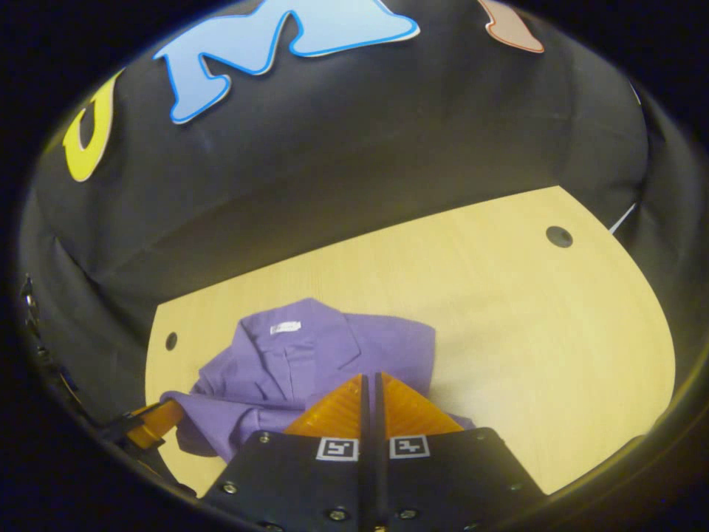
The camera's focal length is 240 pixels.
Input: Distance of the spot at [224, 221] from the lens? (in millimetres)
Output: 385 millimetres.
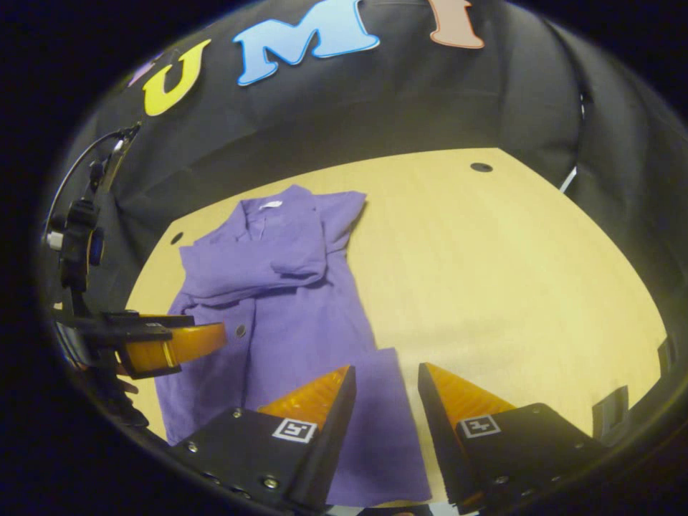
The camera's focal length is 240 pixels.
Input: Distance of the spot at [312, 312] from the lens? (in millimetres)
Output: 256 millimetres.
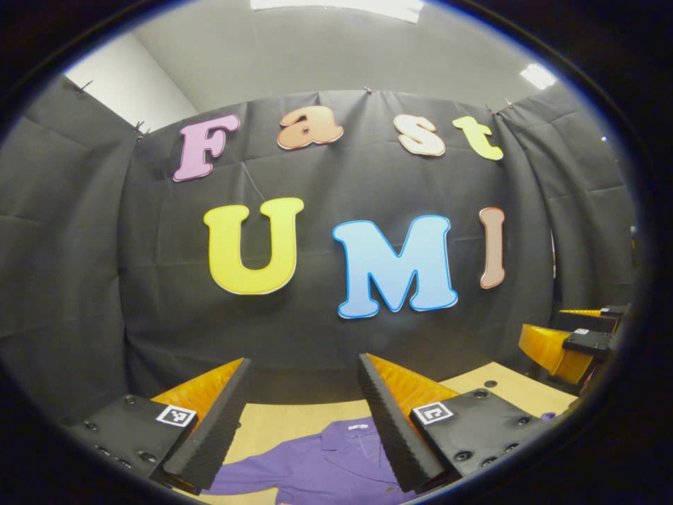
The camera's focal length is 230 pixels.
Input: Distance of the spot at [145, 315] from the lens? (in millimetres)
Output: 646 millimetres.
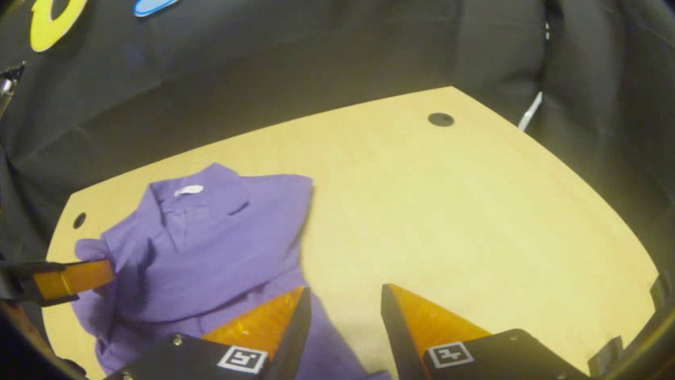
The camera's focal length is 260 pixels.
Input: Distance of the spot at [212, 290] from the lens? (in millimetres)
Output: 258 millimetres.
